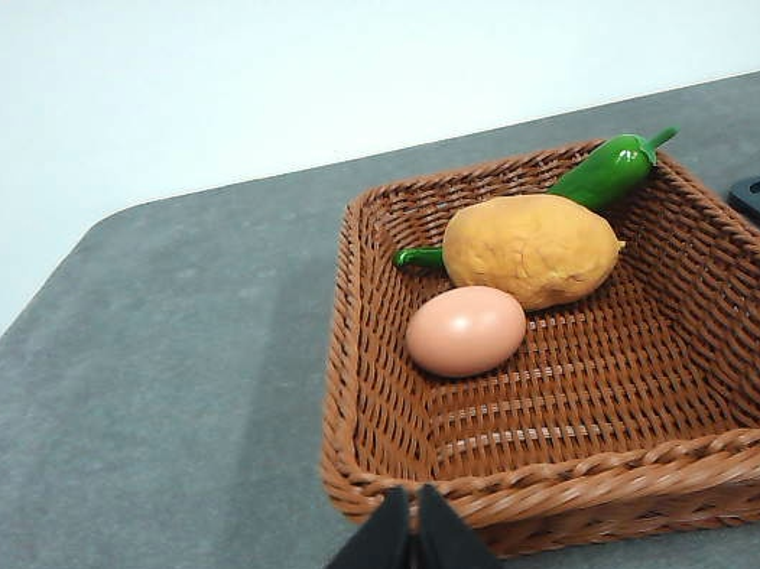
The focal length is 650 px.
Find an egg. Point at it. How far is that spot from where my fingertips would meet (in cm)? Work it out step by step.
Where the fingertips would meet: pixel (419, 504), depth ≈ 12.3 cm
Egg: pixel (467, 331), depth ≈ 30.8 cm
Forward = object depth − fingertip depth = 30.8 − 12.3 = 18.5 cm
Right of the fingertips ≈ 2.4 cm
Down from the fingertips ≈ -3.7 cm
Straight-line distance = √(forward² + right² + down²) = √(18.5² + 2.4² + (-3.7)²) = 19.0 cm
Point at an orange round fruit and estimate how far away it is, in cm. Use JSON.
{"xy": [530, 249], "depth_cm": 33.1}
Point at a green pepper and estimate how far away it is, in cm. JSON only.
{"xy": [606, 171], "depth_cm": 37.8}
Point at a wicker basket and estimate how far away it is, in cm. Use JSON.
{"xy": [360, 334], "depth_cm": 28.8}
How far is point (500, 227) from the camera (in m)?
0.338
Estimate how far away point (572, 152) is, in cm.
42.2
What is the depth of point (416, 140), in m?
0.709
